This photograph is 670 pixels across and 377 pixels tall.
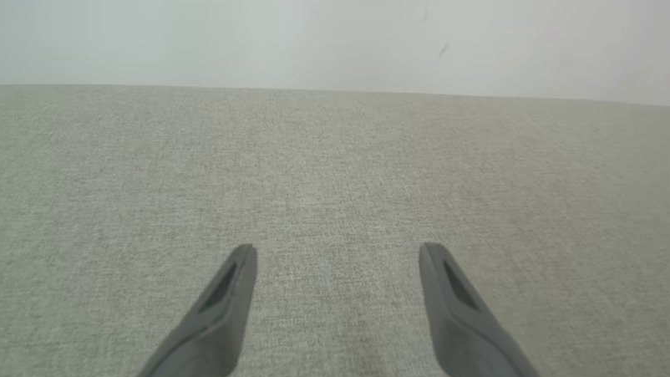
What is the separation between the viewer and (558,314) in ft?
0.517

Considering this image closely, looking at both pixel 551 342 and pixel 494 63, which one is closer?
pixel 551 342

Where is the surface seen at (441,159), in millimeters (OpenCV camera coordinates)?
(65, -17, 250)

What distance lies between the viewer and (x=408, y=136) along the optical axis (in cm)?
27.5

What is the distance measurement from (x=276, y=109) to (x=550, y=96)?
46.4cm

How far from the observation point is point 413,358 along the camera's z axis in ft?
0.443

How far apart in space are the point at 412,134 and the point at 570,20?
40.4 centimetres

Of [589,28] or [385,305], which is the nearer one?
[385,305]

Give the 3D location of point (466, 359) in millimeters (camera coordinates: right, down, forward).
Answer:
(26, 33, 75)

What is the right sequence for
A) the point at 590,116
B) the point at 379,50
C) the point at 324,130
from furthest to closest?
1. the point at 379,50
2. the point at 590,116
3. the point at 324,130

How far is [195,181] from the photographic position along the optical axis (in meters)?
0.206

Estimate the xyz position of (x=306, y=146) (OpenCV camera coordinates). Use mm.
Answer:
(-17, -25, 248)

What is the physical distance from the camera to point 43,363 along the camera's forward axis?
120 mm

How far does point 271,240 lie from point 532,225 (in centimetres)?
13.0

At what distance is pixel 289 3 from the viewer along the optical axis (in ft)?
1.548

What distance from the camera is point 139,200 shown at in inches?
7.51

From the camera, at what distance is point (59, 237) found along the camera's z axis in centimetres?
16.6

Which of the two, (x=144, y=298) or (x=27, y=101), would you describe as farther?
(x=27, y=101)

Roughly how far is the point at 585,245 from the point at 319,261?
0.433 ft

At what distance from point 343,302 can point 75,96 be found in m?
0.261

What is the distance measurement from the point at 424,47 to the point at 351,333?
0.458 m

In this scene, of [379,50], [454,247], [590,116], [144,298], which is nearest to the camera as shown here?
[144,298]

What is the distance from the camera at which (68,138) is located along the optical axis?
236 millimetres
